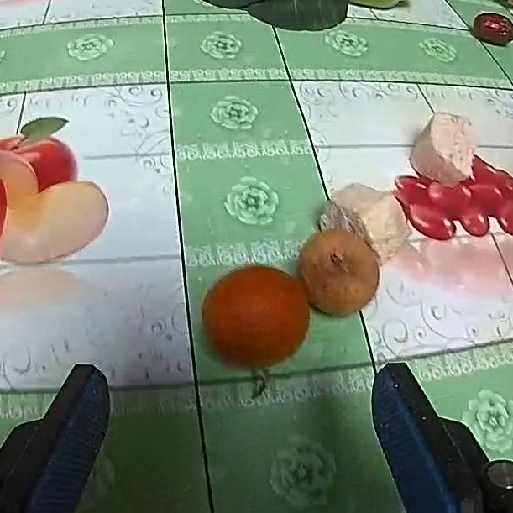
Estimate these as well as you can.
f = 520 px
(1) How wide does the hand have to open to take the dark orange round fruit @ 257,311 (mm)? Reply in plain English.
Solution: Width-wise, the dark orange round fruit @ 257,311 comes in at 30 millimetres.
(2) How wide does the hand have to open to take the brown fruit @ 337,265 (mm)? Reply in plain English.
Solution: Width-wise, the brown fruit @ 337,265 comes in at 25 millimetres.
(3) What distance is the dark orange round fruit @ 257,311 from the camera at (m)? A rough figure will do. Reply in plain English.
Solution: Relative to the camera, the dark orange round fruit @ 257,311 sits at a depth of 0.14 metres.
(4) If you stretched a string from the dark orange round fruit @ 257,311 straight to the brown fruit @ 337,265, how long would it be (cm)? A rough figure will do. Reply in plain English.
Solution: distance from the dark orange round fruit @ 257,311 to the brown fruit @ 337,265 is roughly 3 centimetres
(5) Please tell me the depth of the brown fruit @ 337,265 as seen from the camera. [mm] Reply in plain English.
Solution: From the lens, the brown fruit @ 337,265 is about 155 millimetres away.
